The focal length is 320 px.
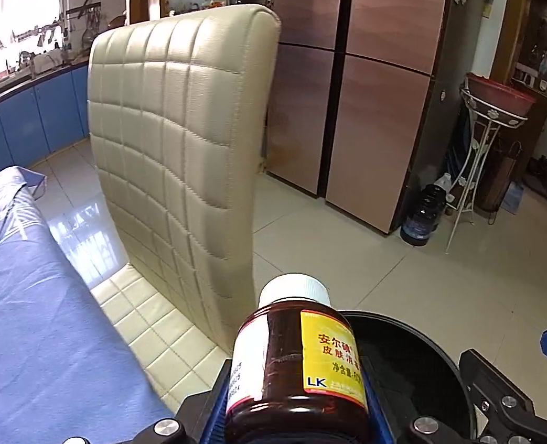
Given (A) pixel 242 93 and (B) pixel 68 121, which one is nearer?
(A) pixel 242 93

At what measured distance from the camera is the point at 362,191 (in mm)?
1472

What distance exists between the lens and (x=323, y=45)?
1259 mm

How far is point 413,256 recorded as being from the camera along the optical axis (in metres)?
1.39

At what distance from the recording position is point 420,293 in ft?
3.96

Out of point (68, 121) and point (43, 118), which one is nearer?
point (43, 118)

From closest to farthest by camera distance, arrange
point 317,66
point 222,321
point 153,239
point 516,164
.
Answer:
point 222,321
point 153,239
point 317,66
point 516,164

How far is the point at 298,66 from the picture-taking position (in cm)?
140.4

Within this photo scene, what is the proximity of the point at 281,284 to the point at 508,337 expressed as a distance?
1386mm

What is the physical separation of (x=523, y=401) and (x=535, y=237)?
2245mm

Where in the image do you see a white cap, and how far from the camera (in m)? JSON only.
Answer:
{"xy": [296, 289], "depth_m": 0.114}

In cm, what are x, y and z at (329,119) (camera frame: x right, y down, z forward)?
(24.9, -48.3, 142.9)

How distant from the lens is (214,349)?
525mm

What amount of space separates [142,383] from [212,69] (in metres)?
0.25

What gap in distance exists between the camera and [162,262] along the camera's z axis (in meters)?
0.51

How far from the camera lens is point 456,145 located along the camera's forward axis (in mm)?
1553

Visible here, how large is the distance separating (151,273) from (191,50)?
44.4cm

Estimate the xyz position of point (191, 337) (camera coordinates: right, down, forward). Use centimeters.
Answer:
(-15.2, 20.4, 54.3)
